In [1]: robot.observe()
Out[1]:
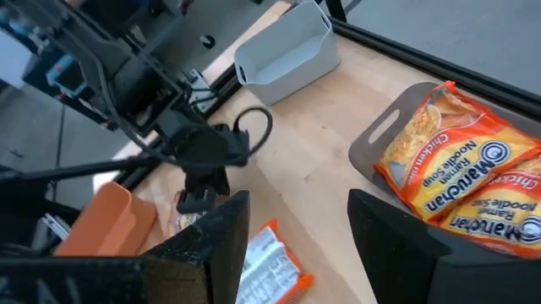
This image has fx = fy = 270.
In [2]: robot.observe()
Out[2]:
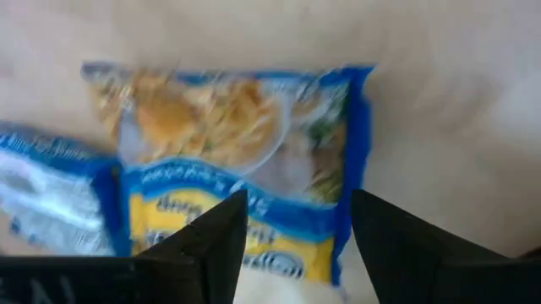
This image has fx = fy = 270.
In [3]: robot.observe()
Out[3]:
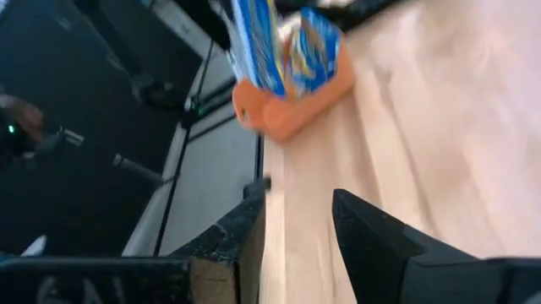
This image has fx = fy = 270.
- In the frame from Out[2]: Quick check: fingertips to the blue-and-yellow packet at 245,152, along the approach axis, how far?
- 13mm more.
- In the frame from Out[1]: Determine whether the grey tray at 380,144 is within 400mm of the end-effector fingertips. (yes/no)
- yes
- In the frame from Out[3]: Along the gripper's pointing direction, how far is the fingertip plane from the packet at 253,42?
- The packet at 253,42 is 197mm ahead.
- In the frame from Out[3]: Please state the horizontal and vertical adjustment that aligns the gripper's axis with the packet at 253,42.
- Needs 29mm left and 65mm up to point at the packet at 253,42.
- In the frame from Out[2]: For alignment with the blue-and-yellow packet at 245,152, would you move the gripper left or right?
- Left.
